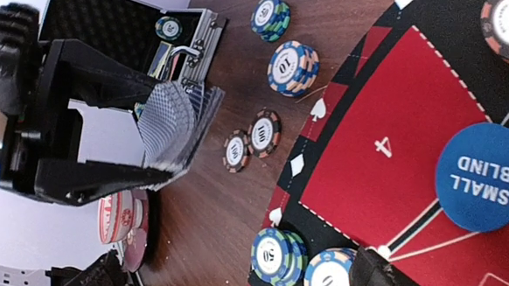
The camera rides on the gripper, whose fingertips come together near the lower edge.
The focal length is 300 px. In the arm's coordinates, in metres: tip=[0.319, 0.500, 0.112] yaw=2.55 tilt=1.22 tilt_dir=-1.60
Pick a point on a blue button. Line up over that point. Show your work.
Blue button: pixel (473, 163)
Spot straight below the gripper: (375, 255)
Error right in the image: about 0.063 m
Error up in the image: about 0.032 m
Image right, in the arm's axes = (cos(yaw), sin(yaw)) = (cos(2.55), sin(2.55)) = (-0.830, 0.558)
Image up, in the arm's axes = (-sin(yaw), cos(yaw)) = (-0.558, -0.830)
Move = error right * image right + error up * image up = 0.063 * (-0.830, 0.558) + 0.032 * (-0.558, -0.830) = (-0.070, 0.009) m
New position = tip + move = (0.319, 0.500) + (-0.070, 0.009) = (0.249, 0.509) m
Distance to move = sqrt((-0.070)^2 + 0.009^2) = 0.071 m
Lined up before moving (within 0.02 m)? 0.071 >= 0.02, so no
